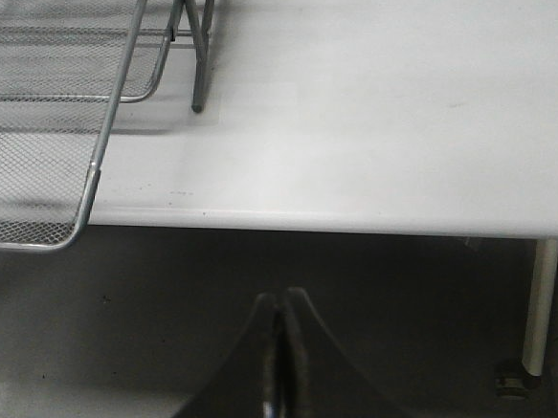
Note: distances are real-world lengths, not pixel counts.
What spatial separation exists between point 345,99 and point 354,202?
114 mm

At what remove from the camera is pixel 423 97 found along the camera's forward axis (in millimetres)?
447

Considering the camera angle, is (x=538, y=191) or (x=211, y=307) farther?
(x=211, y=307)

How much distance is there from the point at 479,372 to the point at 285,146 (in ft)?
2.282

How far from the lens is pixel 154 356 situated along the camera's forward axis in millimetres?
990

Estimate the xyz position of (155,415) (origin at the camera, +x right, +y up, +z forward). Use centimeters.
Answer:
(-24.4, -40.9, 94.7)

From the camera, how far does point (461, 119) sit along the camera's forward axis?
16.99 inches

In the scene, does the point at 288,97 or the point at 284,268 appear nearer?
the point at 288,97

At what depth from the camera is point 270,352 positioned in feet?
0.277

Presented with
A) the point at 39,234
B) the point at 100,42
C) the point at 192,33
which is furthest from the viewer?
the point at 100,42

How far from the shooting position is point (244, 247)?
3.265ft

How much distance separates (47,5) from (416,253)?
30.55 inches

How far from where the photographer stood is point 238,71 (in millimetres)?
477

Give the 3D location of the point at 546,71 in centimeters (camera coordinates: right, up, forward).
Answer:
(25.5, 13.1, 45.2)

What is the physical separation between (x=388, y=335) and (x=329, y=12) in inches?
25.42

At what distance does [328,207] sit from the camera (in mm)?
397

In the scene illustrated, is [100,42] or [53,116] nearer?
[53,116]

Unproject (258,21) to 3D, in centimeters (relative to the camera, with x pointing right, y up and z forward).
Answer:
(-2.2, 20.4, 51.0)

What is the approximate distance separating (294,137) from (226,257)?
61.0 cm

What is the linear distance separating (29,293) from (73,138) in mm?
776

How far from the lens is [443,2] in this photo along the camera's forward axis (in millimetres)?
507

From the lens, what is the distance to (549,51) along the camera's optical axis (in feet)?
1.526

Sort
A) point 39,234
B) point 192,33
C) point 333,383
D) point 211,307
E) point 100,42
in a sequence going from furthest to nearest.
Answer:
1. point 211,307
2. point 100,42
3. point 192,33
4. point 39,234
5. point 333,383
